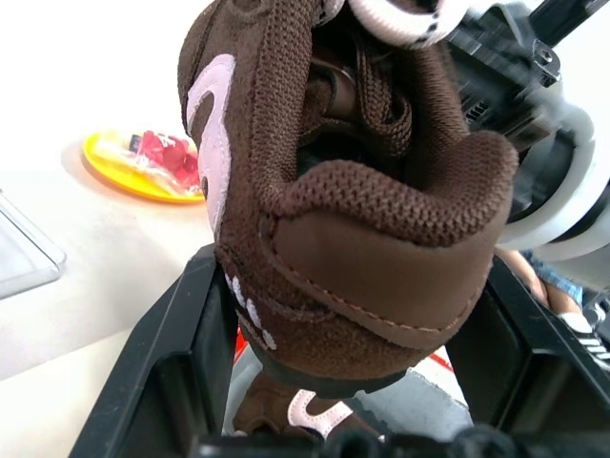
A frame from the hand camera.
Input: distance from camera to point <461, 55>? [centimeters] Round it. Format: JSON
Output: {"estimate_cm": 10}
Input: Give me the depth of the yellow plate at <142, 171>. [centimeters] Round it. Format: JSON
Output: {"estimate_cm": 47}
Input: Let me know the depth of point <419, 156>. [centimeters] Round it. Format: JSON
Output: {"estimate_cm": 7}
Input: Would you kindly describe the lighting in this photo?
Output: The lighting is bright, with the upper left background washed out to white.
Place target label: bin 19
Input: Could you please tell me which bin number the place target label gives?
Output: Bin 19
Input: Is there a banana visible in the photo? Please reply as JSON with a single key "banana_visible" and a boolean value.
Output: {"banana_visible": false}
Input: Give an estimate of the distance between the yellow plate at <142, 171> and point <461, 55>. [centimeters] Round it. Format: JSON
Output: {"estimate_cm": 44}
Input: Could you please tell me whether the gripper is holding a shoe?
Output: Yes, it is.
